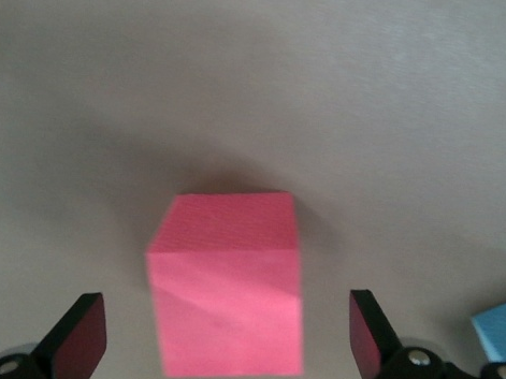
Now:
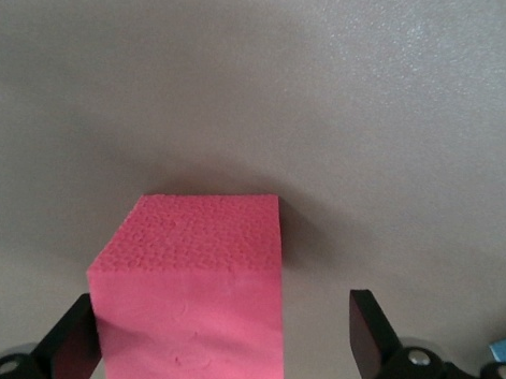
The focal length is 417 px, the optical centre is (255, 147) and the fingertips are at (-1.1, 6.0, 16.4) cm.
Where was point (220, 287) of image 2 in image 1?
[250, 263]
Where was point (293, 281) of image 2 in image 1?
[304, 266]
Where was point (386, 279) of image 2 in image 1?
[381, 262]
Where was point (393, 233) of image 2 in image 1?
[387, 223]
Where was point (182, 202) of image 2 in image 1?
[212, 200]
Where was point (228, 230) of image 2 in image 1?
[253, 220]
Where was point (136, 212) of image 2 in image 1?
[176, 208]
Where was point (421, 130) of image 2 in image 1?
[407, 135]
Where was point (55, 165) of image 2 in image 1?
[104, 171]
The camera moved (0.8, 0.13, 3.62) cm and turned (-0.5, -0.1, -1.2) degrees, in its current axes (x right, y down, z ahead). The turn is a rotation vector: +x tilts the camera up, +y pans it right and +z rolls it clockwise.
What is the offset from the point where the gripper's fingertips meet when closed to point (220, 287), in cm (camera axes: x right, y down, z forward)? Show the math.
In image 1: (250, 263)
Lens distortion: small
Without the rotation = (250, 263) rotated by (0.5, 0.1, 1.2) degrees = (248, 259)
Parallax in x = 248 - 220 = 28 px
Pixels from centre = 248 - 255 = -7 px
Depth = (focal length * move right - pixels from centre * move ahead) / parallax = (417 * 0.8 - (-7) * 3.62) / 28 = (333.6 - (-25.34)) / 28 = 358.94 / 28 = 12.8 cm
Right of the camera = (x - centre x) * depth / focal length = (220 - 255) * 12.8 / 417 = -1.1 cm
Down from the camera = (y - centre y) * depth / focal length = (287 - 147) * 12.8 / 417 = 4.3 cm
Offset = (right, down, depth) - fingertips = (-1.1, 4.3, 12.8) - (-1.1, 6.0, 16.4) = (0.0, -1.7, -3.6) cm
Between the fingers? no
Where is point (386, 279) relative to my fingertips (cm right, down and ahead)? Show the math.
In image 1: (381, 262)
Lens distortion: small
Without the rotation = (381, 262) rotated by (0.5, 0.1, 1.2) degrees = (379, 261)
Parallax in y = 261 - 279 = -18 px
Pixels from centre = 261 - 147 = 114 px
Depth = (focal length * move down - pixels from centre * move ahead) / parallax = (417 * 0.13 - 114 * 3.62) / (-18) = (54.21 - 412.68) / (-18) = -358.47 / (-18) = 19.9 cm
Right of the camera = (x - centre x) * depth / focal length = (386 - 255) * 19.9 / 417 = 6.3 cm
Down from the camera = (y - centre y) * depth / focal length = (279 - 147) * 19.9 / 417 = 6.3 cm
Offset = (right, down, depth) - fingertips = (6.3, 6.3, 19.9) - (-1.1, 6.0, 16.4) = (7.4, 0.3, 3.5) cm
Between the fingers? no
